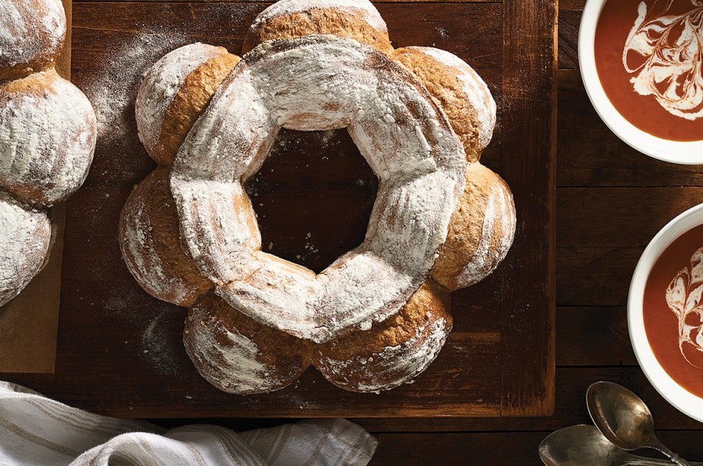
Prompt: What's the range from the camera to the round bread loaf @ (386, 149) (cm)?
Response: 82.2cm.

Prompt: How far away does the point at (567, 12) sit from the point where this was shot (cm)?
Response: 89.8cm.

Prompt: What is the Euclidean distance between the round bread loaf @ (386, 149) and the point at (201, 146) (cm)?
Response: 14.0cm.

